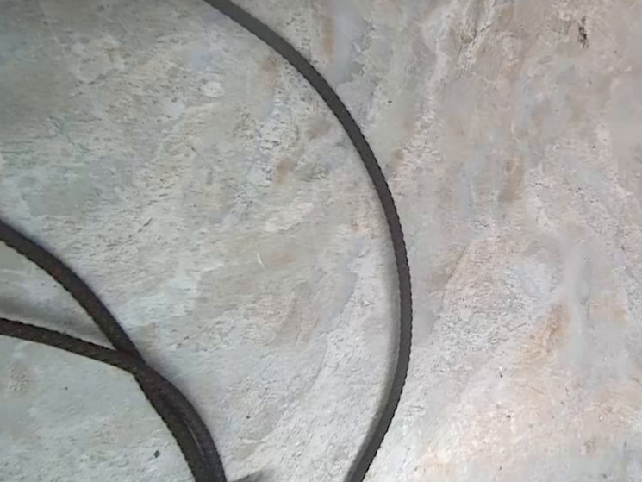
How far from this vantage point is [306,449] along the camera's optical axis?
0.724 ft

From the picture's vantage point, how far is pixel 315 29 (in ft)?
0.664

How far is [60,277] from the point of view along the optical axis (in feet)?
0.637

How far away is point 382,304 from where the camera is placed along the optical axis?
21.9 cm

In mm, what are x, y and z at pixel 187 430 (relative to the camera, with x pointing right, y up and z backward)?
(-40, -58, -206)

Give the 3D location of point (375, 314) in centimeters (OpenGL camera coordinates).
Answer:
(2.2, -2.6, -22.0)

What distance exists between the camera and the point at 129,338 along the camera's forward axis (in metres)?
0.204

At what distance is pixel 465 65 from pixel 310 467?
0.152 metres

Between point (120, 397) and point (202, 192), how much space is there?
6.5cm

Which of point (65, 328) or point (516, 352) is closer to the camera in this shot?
point (65, 328)

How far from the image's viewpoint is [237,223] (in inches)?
8.10

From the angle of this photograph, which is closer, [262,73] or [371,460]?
[262,73]

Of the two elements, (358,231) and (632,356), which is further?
(632,356)

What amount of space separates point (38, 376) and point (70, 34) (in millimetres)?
94

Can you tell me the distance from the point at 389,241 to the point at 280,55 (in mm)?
71

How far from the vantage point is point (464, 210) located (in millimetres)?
222

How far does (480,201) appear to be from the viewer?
0.730ft

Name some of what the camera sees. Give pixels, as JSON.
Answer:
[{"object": "tangled black cable", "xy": [403, 270]}]
